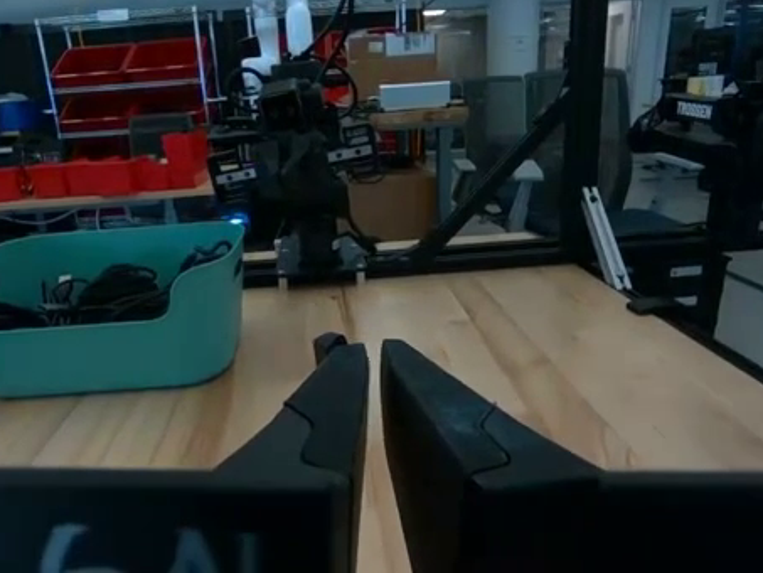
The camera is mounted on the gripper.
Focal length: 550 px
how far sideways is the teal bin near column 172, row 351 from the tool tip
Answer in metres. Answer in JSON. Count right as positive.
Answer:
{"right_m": -0.156}
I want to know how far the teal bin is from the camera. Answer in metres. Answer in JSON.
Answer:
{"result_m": 0.490}
